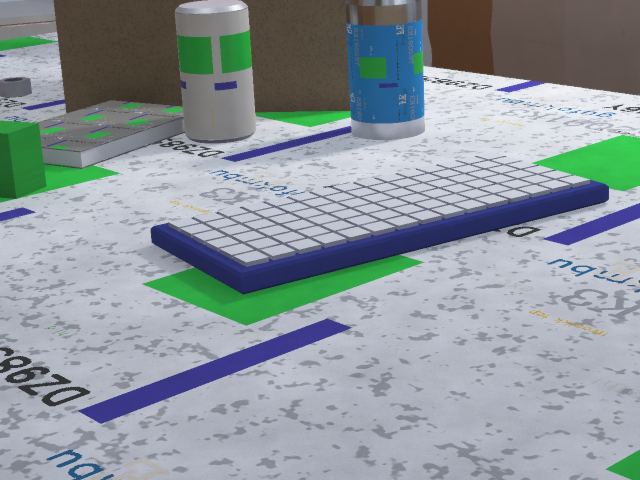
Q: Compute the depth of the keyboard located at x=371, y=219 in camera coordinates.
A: About 0.852 m
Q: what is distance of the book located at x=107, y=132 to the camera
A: About 1.154 m
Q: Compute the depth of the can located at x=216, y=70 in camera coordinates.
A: About 1.135 m
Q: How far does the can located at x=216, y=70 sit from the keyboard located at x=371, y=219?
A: About 0.339 m
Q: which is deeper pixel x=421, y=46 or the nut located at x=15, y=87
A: The nut located at x=15, y=87
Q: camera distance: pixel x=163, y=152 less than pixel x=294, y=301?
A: No
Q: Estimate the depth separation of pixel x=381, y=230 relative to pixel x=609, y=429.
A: About 0.249 m
